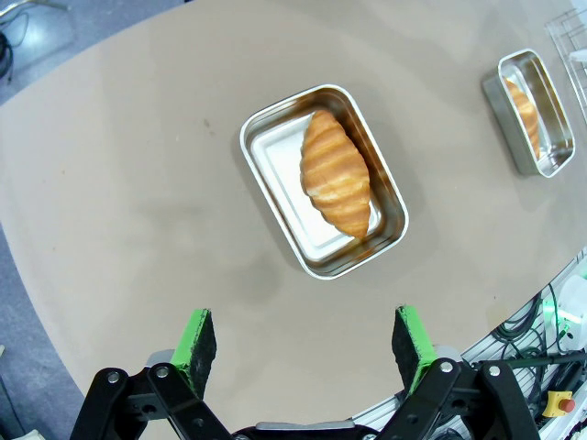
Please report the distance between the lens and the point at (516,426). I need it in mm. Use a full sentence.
By my estimate, the point at (516,426) is 62 mm from the camera.
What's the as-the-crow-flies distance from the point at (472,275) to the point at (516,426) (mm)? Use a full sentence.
The real-world distance between the point at (472,275) and the point at (516,426) is approximately 406 mm.
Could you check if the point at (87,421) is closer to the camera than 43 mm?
no
